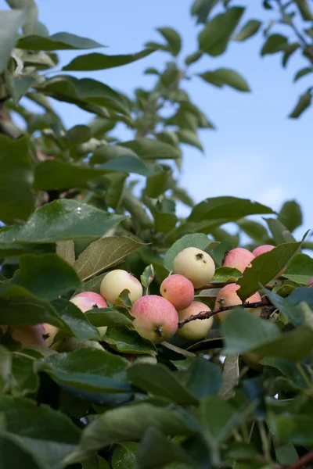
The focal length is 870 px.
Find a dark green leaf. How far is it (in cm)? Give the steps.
Pixel: (88, 373)
Edge pixels: (40, 366), (126, 378)
Size in pixels = √((126 − 40)² + (378 − 366)²) = 87 px
Real size ≈ 6.6 cm
Depth = focal length × real size / size in pixels = 870 × 6.6 / 87 = 66.0 cm
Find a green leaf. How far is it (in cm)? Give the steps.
Pixel: (134, 425)
Edge pixels: (83, 436), (189, 414)
Size in pixels = √((189 − 83)² + (436 − 414)²) = 108 px
Real size ≈ 7.1 cm
Depth = focal length × real size / size in pixels = 870 × 7.1 / 108 = 57.2 cm
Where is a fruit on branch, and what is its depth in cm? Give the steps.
Pixel: (155, 318)
Edge pixels: (138, 299), (170, 336)
Size in pixels = √((170 − 138)² + (336 − 299)²) = 49 px
Real size ≈ 4.4 cm
Depth = focal length × real size / size in pixels = 870 × 4.4 / 49 = 78.1 cm
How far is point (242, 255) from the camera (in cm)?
89.2
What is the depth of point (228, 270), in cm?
88.2
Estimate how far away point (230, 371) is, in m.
0.769
